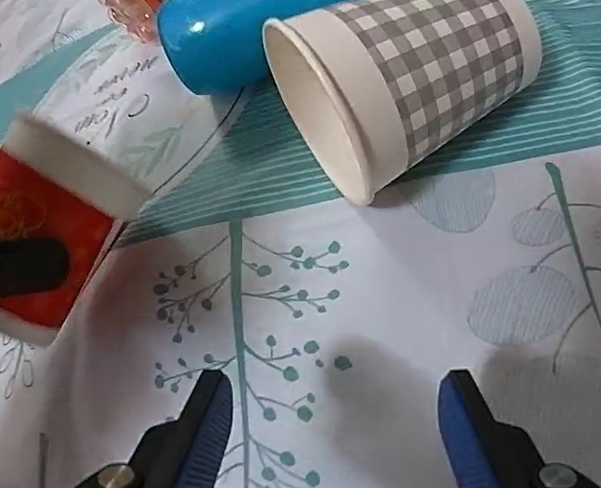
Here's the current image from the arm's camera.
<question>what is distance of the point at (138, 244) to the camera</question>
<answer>22.1 centimeters</answer>
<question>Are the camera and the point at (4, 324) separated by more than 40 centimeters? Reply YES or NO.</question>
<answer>NO</answer>
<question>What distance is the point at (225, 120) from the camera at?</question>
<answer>24.1 centimeters</answer>
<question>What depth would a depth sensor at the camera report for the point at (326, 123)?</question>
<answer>19.3 centimeters</answer>
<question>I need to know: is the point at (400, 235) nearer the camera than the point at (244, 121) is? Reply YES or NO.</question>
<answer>YES</answer>
